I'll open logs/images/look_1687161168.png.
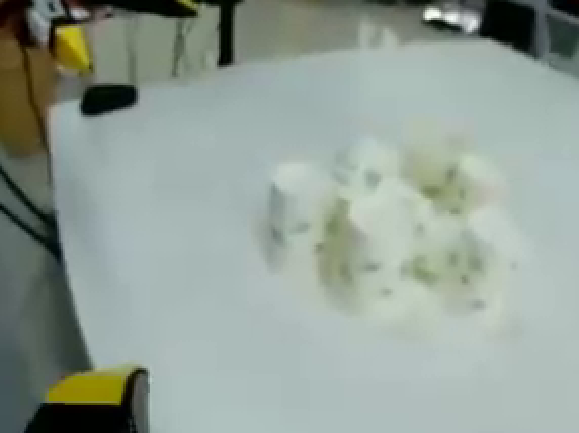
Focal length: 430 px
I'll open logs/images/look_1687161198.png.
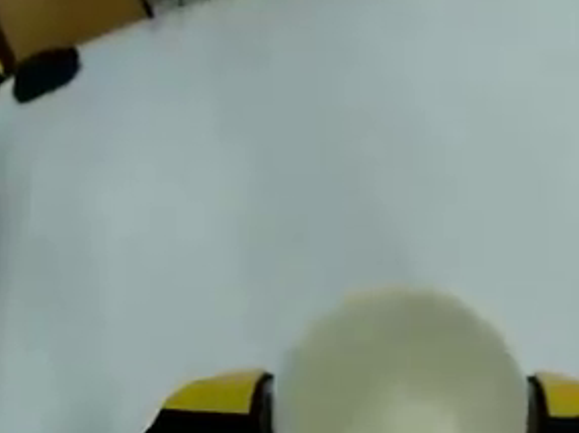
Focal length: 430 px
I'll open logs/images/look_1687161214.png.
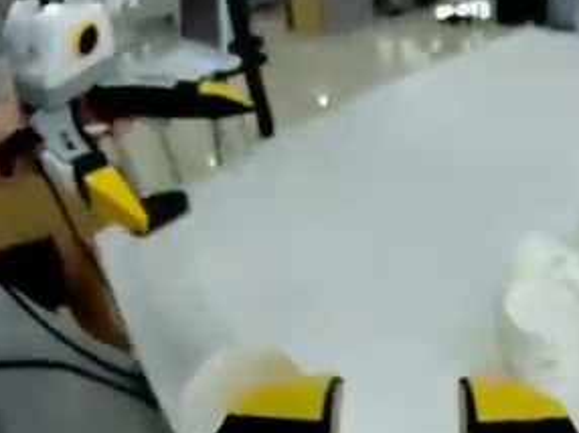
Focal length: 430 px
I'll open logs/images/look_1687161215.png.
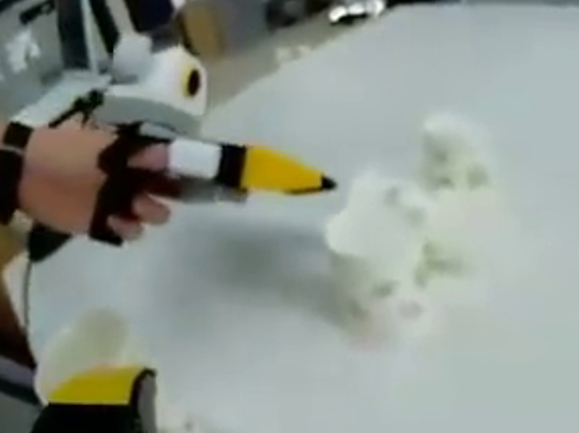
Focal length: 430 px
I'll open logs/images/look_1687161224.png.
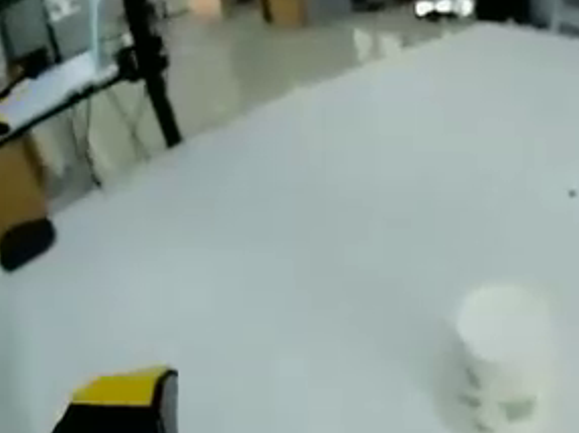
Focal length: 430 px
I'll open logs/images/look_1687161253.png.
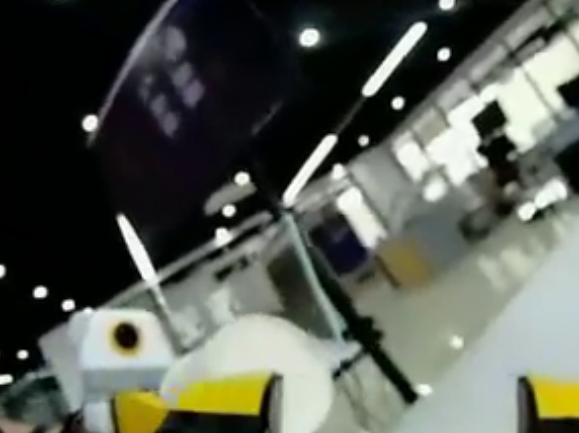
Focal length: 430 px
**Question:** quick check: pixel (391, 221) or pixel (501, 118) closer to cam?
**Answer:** pixel (501, 118)

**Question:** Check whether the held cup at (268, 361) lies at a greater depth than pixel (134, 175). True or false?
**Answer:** false

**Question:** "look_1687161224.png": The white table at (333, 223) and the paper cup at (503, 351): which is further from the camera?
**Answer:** white table

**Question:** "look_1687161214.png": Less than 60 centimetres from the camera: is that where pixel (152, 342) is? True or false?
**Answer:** true

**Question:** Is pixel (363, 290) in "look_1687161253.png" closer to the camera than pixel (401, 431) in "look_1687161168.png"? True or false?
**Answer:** false

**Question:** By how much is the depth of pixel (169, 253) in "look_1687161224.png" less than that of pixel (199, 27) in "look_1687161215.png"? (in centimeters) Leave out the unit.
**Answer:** 442.2

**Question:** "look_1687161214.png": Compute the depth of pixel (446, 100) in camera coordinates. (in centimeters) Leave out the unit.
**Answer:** 70.8

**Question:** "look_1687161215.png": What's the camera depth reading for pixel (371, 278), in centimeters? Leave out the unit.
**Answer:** 23.9

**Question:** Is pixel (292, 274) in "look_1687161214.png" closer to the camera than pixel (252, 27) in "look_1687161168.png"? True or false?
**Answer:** true

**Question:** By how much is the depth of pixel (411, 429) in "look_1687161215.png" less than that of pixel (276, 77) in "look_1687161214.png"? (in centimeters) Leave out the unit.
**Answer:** 377.2

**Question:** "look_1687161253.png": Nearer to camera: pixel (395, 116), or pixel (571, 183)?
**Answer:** pixel (571, 183)

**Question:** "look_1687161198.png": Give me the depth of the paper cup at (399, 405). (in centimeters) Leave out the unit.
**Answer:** 9.9

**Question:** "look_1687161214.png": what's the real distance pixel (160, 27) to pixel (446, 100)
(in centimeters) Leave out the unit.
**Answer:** 552.4

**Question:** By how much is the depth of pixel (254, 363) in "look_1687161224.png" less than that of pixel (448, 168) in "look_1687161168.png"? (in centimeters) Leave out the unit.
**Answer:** 9.0

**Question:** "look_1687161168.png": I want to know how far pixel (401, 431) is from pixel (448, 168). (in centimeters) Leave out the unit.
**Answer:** 24.5

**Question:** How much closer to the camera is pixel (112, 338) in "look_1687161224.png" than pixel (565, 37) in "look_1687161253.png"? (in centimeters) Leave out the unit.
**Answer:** 398.2

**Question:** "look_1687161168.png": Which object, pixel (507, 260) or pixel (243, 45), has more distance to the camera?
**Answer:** pixel (243, 45)

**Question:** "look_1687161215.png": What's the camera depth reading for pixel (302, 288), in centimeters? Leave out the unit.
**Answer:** 34.5

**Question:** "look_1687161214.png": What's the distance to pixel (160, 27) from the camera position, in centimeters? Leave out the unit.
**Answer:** 527.2

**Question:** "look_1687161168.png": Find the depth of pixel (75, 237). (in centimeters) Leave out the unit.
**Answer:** 39.9

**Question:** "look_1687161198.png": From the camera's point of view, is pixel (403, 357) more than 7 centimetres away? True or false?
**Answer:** true

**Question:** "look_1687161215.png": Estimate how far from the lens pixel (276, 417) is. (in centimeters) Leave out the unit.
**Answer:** 25.7

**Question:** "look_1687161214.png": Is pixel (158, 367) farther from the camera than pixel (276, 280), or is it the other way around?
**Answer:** pixel (276, 280)

